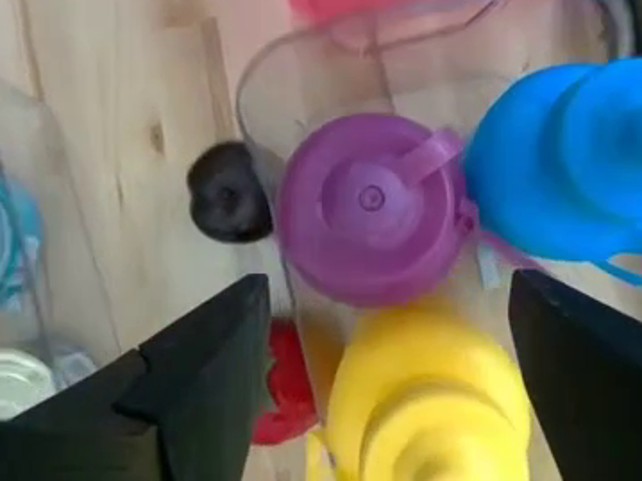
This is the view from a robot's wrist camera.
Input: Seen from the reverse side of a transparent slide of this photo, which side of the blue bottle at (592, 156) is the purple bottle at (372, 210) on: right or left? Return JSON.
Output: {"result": "right"}
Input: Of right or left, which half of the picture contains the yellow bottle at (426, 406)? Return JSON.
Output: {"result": "right"}
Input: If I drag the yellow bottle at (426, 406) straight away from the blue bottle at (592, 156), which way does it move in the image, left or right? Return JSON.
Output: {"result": "left"}
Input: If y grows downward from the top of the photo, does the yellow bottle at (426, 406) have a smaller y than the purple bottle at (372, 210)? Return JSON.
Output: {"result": "no"}
